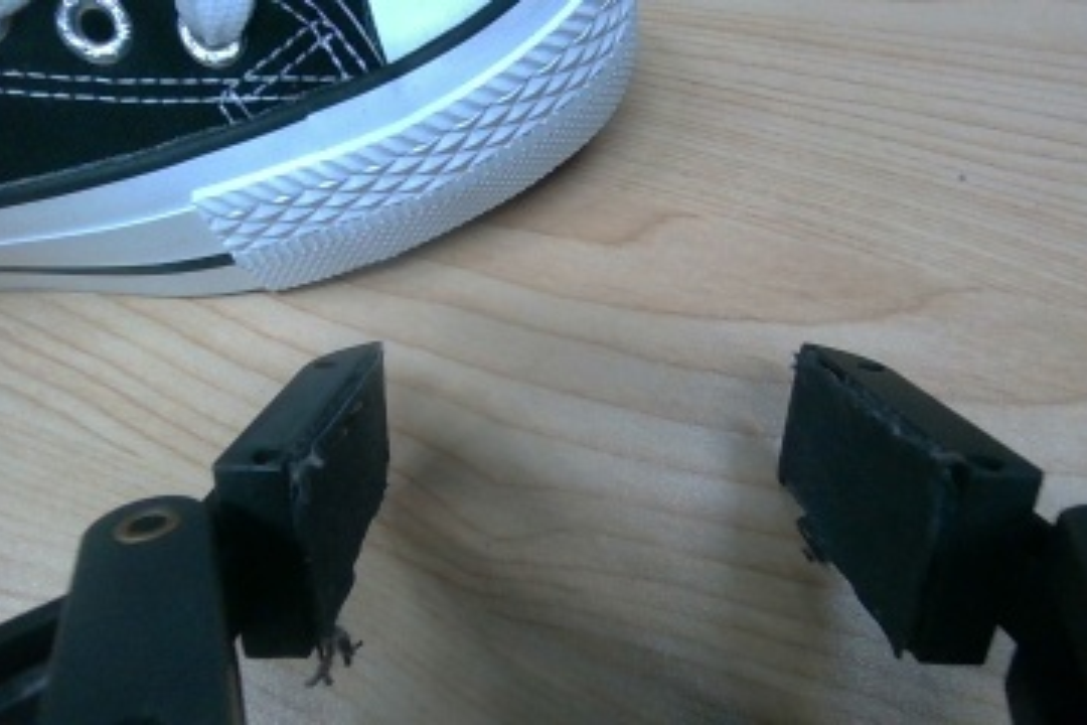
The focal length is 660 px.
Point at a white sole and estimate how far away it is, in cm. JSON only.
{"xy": [312, 200], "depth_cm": 10.9}
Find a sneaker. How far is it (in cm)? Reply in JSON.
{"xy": [203, 146], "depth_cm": 10.3}
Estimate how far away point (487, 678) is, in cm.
9.4
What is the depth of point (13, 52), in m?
0.10
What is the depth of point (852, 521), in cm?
7.6
